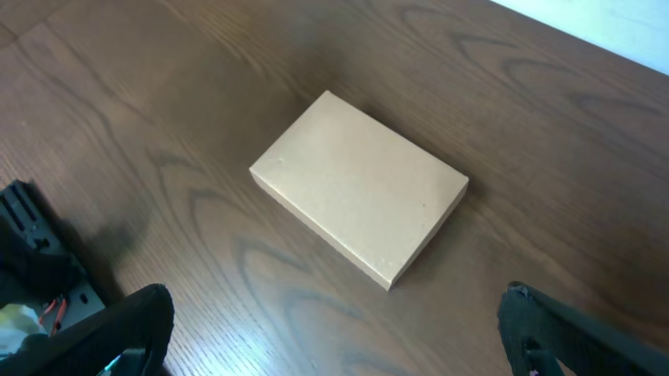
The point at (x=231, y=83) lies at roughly 57 centimetres from the camera.
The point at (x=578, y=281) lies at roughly 38 centimetres from the camera.
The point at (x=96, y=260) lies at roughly 47 centimetres from the camera.
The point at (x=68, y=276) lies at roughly 43 centimetres from the camera.
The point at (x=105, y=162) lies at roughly 54 centimetres from the camera.
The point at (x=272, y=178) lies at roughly 37 centimetres from the camera.
